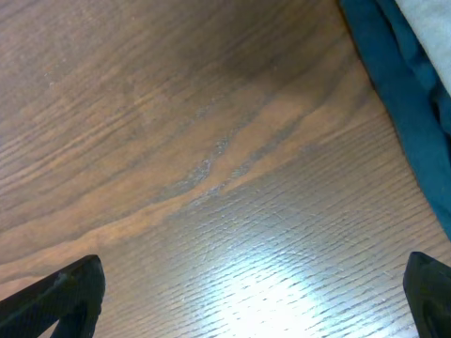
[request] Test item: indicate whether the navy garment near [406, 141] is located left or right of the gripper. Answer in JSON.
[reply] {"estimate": "right"}
